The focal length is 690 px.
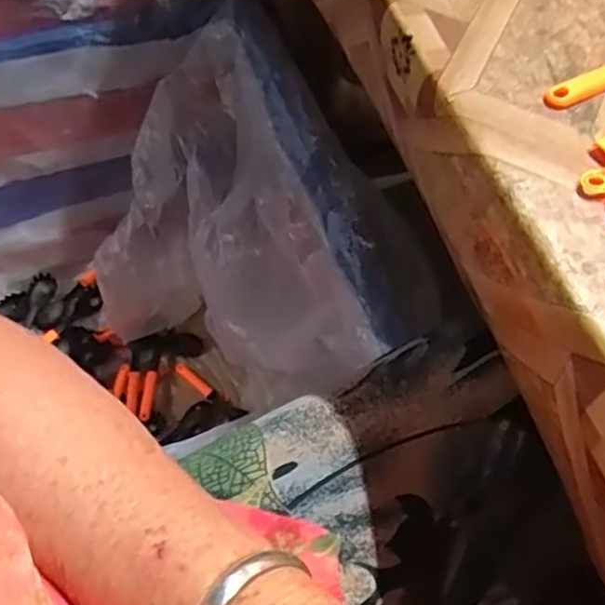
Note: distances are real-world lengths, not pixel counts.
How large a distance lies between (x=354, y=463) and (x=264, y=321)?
1.265ft

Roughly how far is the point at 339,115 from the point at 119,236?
465 mm

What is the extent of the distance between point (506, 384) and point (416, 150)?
0.561ft

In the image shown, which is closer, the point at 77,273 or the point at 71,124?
the point at 71,124

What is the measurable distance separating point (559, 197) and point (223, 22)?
0.628 m

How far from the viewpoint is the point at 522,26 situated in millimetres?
399

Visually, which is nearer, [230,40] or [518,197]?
[518,197]

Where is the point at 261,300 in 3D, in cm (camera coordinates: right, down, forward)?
(-4.7, -0.3, 80.0)

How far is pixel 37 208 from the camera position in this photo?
1.041 m

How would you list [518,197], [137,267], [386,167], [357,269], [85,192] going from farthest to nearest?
[386,167] → [85,192] → [137,267] → [357,269] → [518,197]

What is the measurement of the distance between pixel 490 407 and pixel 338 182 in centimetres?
32.5

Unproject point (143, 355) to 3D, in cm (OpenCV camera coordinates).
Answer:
(-24.5, 8.2, 108.0)

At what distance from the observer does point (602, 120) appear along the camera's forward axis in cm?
36.0

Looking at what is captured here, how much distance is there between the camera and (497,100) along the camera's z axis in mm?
367

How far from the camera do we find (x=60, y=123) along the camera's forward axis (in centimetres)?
93.5

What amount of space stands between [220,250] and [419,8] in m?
0.452

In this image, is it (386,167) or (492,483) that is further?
(386,167)

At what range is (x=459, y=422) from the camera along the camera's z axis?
0.458m

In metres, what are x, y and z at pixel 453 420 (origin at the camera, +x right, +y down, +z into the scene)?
(0.101, 0.078, 0.457)

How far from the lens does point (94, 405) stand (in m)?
0.248

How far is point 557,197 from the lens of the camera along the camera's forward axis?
330mm

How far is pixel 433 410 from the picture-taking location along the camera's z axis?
1.496 feet

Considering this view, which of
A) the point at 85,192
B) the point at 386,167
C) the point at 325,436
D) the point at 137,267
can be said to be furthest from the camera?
the point at 386,167
